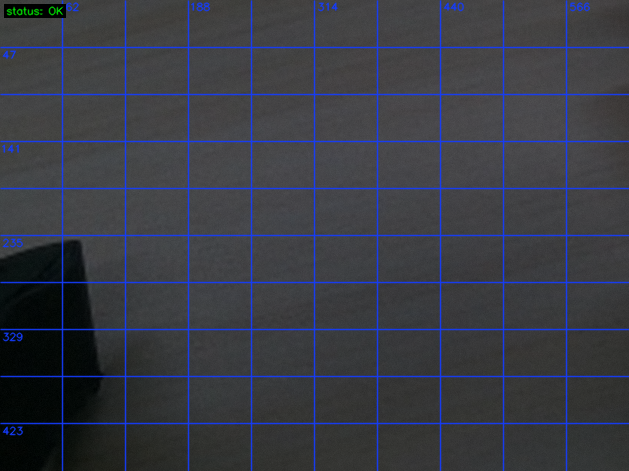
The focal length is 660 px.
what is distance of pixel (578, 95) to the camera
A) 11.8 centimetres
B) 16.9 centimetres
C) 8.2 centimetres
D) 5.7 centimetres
A) 11.8 centimetres

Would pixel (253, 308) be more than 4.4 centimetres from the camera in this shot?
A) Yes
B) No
A) Yes

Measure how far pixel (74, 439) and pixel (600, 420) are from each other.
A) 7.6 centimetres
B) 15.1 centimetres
A) 7.6 centimetres

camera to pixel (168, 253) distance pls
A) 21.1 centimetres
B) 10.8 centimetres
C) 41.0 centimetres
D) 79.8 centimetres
B) 10.8 centimetres

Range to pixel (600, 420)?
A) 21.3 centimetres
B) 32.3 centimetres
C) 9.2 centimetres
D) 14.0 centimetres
C) 9.2 centimetres

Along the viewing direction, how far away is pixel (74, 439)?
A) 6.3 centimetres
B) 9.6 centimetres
B) 9.6 centimetres

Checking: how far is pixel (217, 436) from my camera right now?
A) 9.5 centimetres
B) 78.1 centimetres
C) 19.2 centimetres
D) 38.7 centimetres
A) 9.5 centimetres

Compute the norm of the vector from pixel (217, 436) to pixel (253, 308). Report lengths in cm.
2.0 centimetres.

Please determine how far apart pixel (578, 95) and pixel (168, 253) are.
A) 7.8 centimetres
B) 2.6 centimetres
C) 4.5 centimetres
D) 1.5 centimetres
A) 7.8 centimetres

